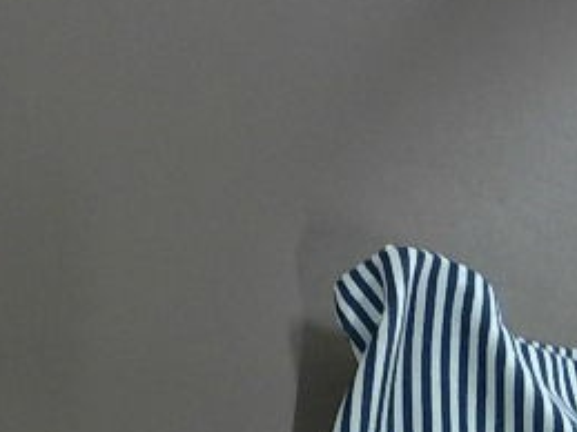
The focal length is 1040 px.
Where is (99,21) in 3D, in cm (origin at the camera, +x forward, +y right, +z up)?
(38.4, -7.0, 7.2)

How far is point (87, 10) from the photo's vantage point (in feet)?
1.263

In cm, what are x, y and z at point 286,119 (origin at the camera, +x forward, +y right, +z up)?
(38.6, -0.1, 3.6)

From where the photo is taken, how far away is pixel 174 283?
0.351m

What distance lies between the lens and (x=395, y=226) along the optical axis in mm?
378

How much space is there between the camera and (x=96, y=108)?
14.57 inches

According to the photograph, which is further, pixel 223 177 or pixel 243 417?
pixel 223 177

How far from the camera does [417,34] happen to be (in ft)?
1.356

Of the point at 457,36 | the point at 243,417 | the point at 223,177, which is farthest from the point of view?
the point at 457,36

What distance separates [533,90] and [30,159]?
19.7cm

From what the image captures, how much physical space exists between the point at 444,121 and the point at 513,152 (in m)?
0.029

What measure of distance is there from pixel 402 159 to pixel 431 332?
7.2 cm

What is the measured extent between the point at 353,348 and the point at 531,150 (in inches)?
4.42

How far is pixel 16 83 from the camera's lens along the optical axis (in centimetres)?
36.7

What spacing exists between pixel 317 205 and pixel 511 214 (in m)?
0.074

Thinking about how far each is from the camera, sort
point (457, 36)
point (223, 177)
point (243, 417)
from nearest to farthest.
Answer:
point (243, 417)
point (223, 177)
point (457, 36)

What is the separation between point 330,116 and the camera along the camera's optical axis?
1.280 feet

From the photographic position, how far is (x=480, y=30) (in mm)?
421

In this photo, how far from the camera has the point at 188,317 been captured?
34.7 cm

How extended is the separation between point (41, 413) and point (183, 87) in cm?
13.0

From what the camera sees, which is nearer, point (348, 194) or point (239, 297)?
point (239, 297)

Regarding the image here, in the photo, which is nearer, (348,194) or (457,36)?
(348,194)

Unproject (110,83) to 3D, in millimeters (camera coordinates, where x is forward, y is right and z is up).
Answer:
(375, -65, 48)
